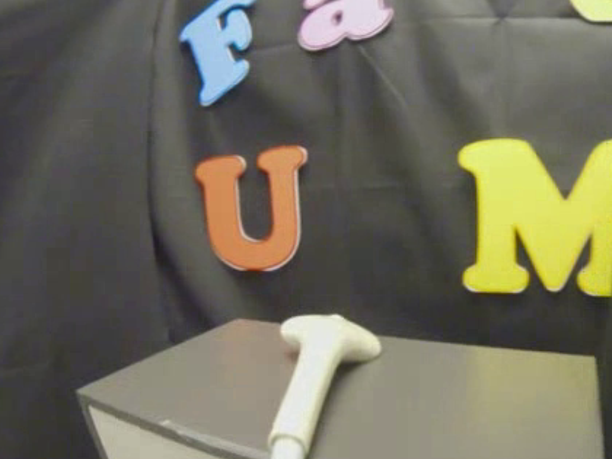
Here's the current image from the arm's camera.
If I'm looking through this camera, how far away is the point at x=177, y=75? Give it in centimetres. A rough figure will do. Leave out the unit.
111
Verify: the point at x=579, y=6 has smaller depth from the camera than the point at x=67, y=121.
yes
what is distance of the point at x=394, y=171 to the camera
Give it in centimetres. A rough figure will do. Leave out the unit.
89
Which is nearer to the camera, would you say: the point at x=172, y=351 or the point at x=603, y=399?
point at x=603, y=399
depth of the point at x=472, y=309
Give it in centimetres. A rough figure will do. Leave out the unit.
82
